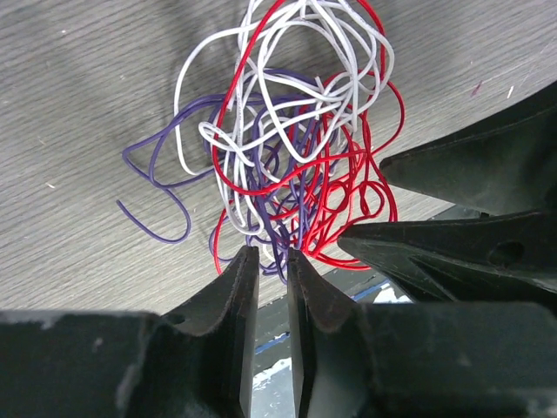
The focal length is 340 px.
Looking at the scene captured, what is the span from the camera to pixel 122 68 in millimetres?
135

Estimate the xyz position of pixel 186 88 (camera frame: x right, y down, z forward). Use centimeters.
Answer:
(-4.1, -5.4, 15.0)

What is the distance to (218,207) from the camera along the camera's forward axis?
19.9 centimetres

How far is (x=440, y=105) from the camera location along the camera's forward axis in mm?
217

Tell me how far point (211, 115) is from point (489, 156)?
0.398 ft

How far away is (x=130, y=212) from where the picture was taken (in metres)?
0.179

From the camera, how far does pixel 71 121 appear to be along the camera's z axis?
0.140m

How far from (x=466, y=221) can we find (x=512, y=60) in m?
0.170

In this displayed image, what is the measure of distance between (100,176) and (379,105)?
154 mm

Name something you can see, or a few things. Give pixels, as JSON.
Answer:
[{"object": "cables", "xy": [296, 148]}]

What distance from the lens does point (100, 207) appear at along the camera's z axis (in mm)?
169

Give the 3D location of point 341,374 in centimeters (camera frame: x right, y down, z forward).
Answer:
(0.8, 2.2, 4.5)

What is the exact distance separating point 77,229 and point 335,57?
0.155m

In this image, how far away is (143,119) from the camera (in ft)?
0.495

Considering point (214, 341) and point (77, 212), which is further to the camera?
point (77, 212)

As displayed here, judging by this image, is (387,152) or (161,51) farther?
(387,152)

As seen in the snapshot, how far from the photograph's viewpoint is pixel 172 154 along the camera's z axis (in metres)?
0.167

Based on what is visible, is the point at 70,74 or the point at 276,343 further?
the point at 276,343
